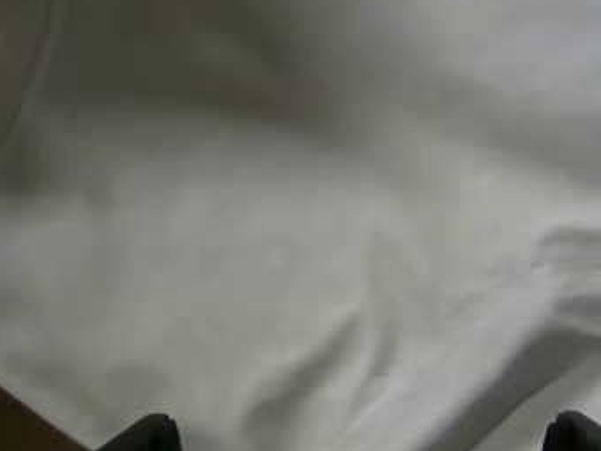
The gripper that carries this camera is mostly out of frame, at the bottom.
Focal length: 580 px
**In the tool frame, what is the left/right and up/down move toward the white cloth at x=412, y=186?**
Right 1.5 cm, up 1.2 cm

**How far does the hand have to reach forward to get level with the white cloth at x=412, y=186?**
8.7 cm

